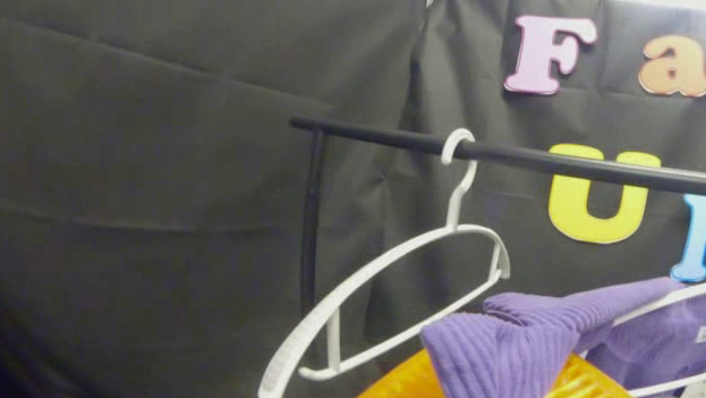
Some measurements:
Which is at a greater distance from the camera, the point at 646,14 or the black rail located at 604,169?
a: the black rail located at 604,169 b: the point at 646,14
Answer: b
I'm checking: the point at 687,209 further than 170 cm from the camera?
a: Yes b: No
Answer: b
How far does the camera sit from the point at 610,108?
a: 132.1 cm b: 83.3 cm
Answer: b
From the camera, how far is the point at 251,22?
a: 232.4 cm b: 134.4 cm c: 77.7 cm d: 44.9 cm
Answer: c
